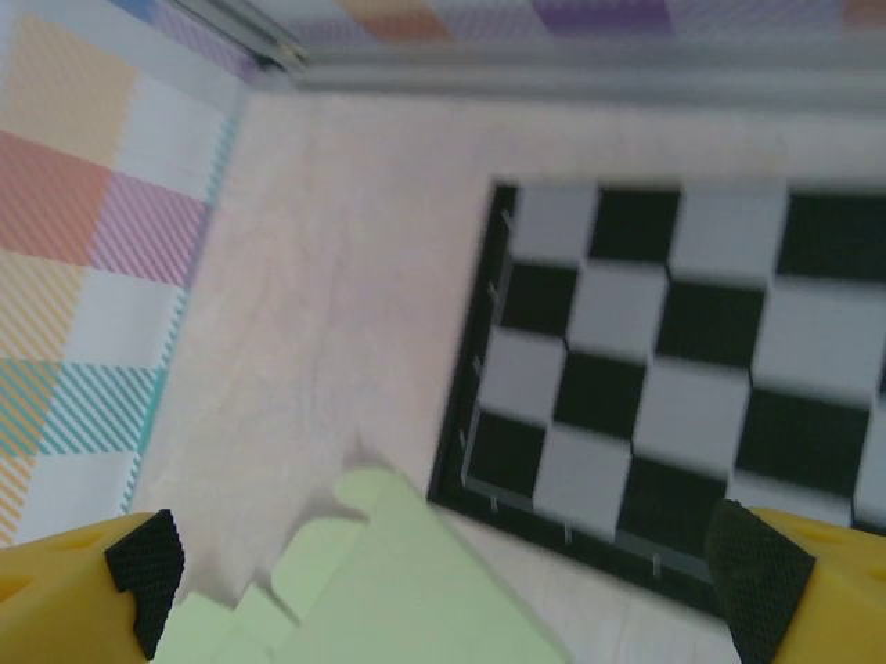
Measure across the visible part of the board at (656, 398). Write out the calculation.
Real span ≈ 18.0 cm
Opposite edges: (656, 187), (656, 591)
Span in the image = 591 - 187 = 404 px
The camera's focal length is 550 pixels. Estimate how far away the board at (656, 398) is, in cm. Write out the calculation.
Distance = focal length * real span / span in the image = 550 * 18.0 / 404 = 24.5 cm
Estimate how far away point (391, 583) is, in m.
0.348
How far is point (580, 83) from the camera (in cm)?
32.7
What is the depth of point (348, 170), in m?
0.420
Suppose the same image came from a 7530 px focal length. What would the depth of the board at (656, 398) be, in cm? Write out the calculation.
Distance = focal length * real span / span in the image = 7530 * 18.0 / 404 = 335.5 cm
